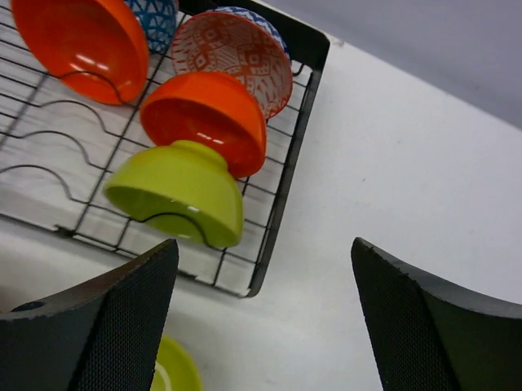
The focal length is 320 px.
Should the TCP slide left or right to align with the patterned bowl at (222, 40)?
Left!
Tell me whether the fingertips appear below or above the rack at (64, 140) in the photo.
The fingertips appear below the rack at (64, 140) in the photo.
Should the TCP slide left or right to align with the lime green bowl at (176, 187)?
Left!
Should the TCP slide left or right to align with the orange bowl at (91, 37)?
Left!
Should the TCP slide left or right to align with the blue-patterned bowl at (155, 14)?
Left!
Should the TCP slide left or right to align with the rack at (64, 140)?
Left!
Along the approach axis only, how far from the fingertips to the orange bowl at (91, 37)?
22.2 cm more.
